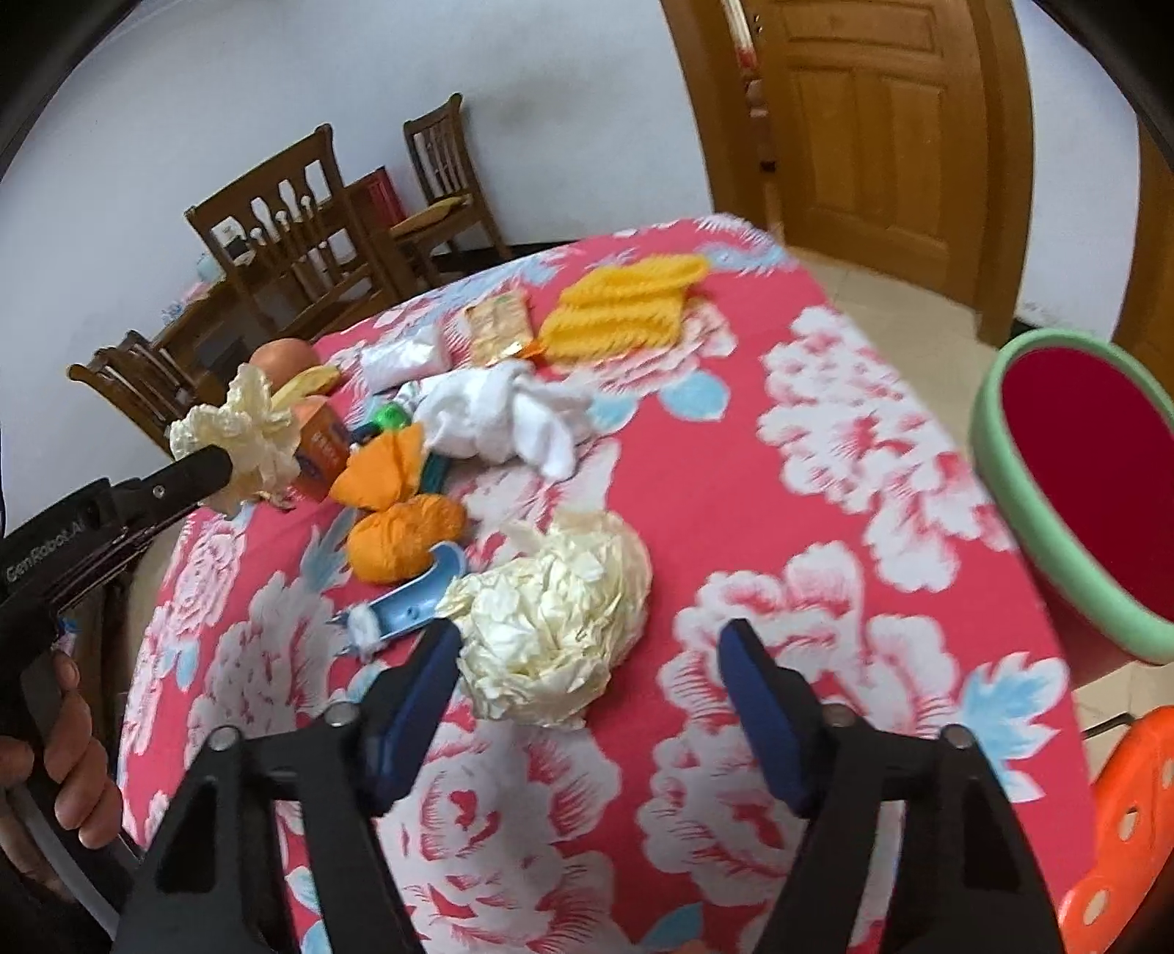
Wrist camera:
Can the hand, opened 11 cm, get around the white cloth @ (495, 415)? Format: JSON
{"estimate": true}

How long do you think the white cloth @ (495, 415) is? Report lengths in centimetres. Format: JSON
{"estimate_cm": 8.1}

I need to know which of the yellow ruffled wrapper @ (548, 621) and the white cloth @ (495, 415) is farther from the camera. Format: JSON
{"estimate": "white cloth"}

